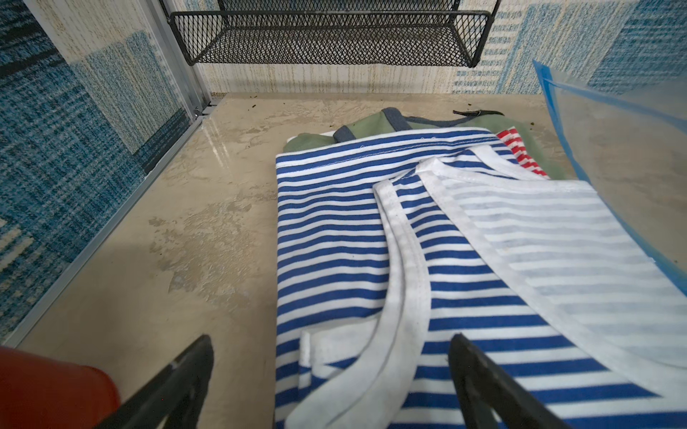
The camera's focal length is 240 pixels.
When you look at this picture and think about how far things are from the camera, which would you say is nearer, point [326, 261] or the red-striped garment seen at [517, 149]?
point [326, 261]

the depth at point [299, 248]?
about 6.3 in

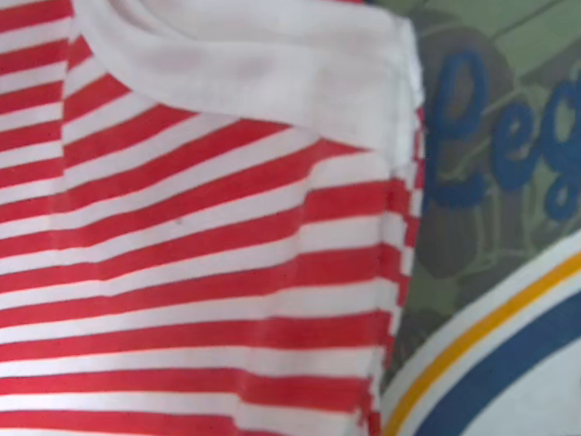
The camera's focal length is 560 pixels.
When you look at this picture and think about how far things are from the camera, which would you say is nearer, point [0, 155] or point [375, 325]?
point [375, 325]

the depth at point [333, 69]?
about 3.8 in

